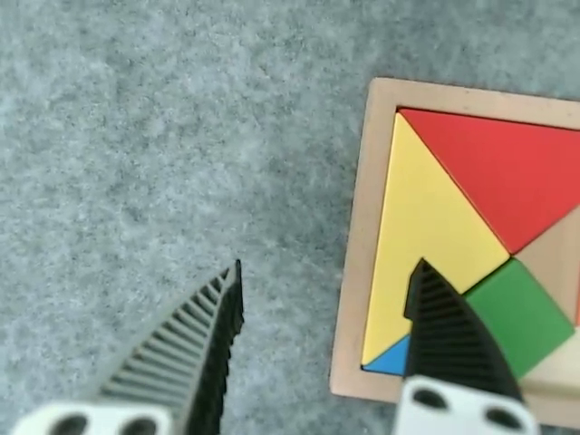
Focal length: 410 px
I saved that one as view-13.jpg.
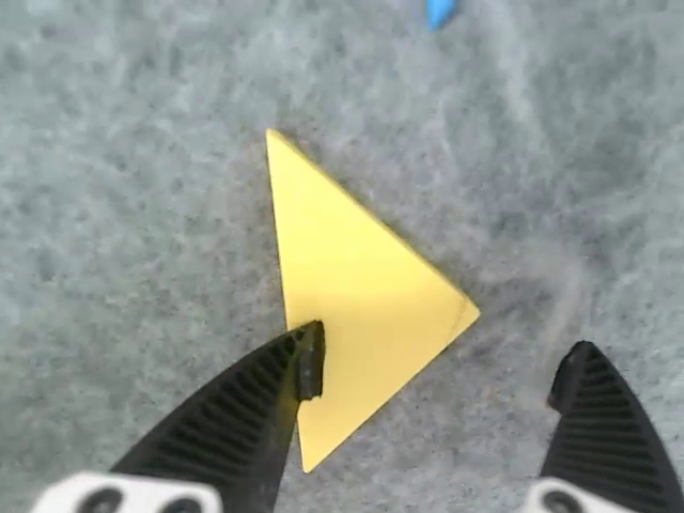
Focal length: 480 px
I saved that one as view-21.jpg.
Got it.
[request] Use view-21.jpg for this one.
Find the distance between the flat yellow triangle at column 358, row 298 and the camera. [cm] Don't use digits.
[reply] Twelve centimetres.
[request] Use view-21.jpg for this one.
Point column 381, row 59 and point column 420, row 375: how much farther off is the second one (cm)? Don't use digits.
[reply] Four centimetres.
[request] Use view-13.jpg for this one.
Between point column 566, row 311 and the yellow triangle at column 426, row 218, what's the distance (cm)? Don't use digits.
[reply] Six centimetres.
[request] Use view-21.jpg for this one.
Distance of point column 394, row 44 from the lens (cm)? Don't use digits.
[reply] Ten centimetres.
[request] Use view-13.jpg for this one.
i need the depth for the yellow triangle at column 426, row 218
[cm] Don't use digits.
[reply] Fourteen centimetres.
